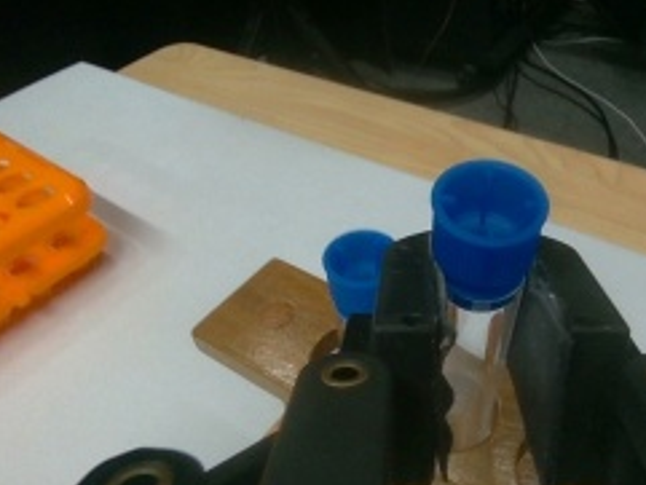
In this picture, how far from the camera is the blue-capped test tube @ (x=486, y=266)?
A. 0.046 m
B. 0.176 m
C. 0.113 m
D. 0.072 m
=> D.
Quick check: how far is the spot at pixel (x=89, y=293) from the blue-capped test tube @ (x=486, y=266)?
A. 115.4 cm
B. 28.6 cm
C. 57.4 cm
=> B.
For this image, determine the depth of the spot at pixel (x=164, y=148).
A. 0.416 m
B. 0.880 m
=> A.
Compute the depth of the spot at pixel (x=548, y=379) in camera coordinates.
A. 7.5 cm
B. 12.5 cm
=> A.
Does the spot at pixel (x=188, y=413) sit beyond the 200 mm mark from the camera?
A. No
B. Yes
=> B.
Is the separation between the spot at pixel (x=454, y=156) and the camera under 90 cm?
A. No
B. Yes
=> B.
